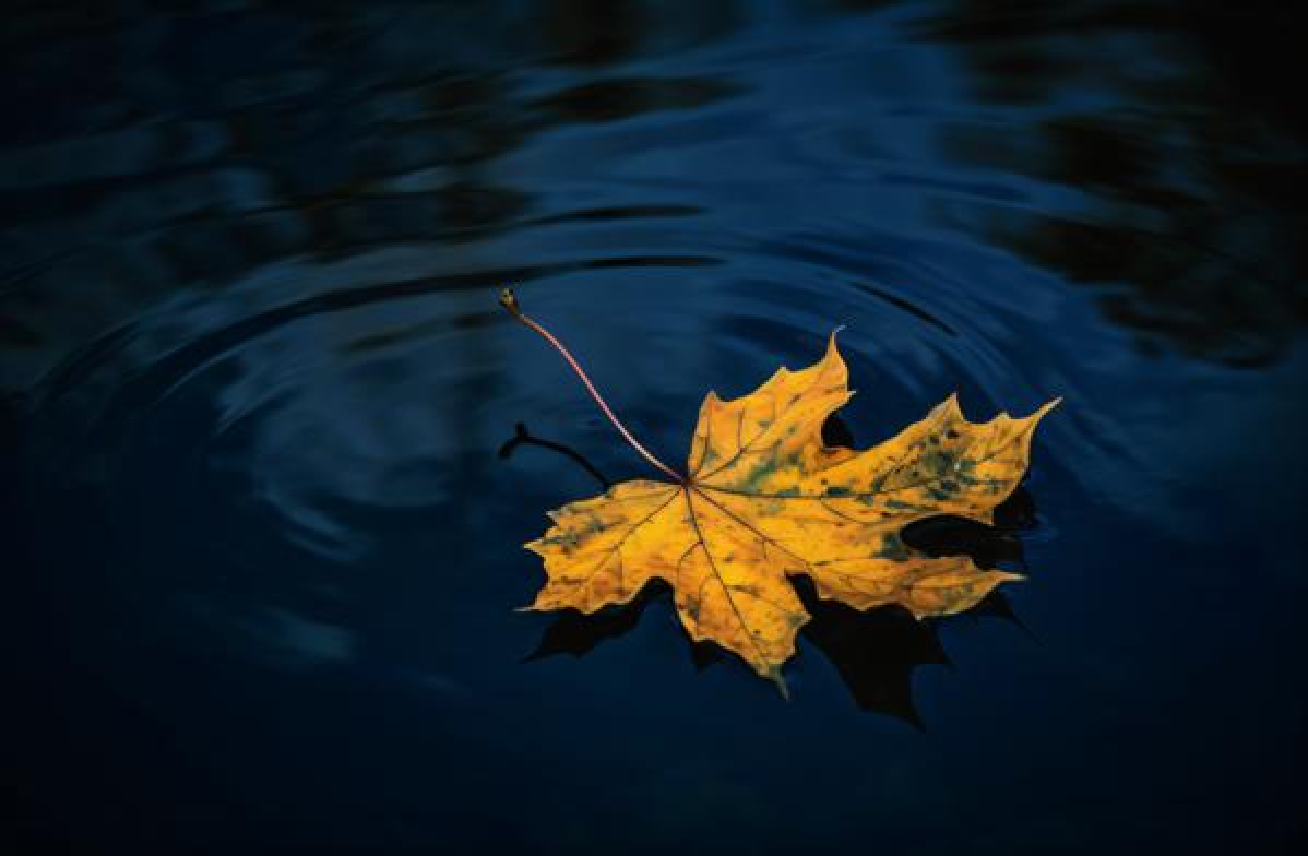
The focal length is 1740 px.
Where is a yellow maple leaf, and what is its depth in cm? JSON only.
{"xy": [787, 516], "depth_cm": 39.5}
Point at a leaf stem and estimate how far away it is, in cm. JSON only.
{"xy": [588, 385], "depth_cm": 43.1}
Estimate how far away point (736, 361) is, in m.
0.46
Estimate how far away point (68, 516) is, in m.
0.42
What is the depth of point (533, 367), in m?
0.47
